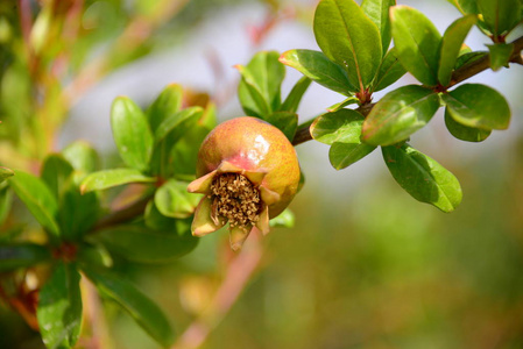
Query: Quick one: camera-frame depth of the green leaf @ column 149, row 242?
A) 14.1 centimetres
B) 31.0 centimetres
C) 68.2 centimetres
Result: B
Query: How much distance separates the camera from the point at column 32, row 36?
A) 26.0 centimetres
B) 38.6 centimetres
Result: B
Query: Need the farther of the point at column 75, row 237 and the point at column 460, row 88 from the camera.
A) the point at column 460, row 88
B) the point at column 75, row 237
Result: B
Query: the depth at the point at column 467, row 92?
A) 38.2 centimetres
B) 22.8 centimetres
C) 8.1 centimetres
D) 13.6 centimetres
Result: B
